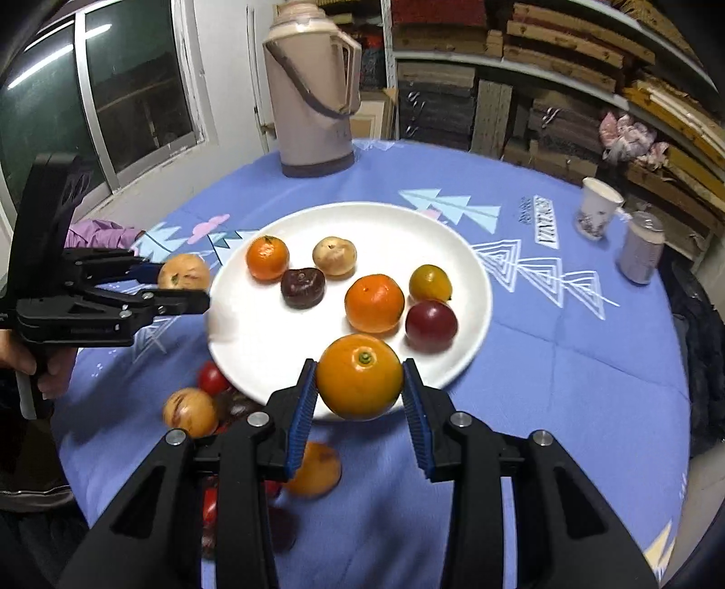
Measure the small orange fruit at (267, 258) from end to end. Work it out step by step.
Physical span ≈ 4.6 cm
Opposite edges: (267, 235), (267, 281)
Span in the image = 281 - 235 = 46 px
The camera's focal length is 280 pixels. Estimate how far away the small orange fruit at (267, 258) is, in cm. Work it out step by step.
Depth = focal length · physical span / span in the image = 280 · 4.6 / 46 = 28.0 cm
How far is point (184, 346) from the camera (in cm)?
23.9
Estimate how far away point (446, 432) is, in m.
0.07
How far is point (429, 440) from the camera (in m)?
0.07
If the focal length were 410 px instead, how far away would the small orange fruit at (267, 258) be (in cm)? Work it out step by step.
Depth = focal length · physical span / span in the image = 410 · 4.6 / 46 = 41.0 cm
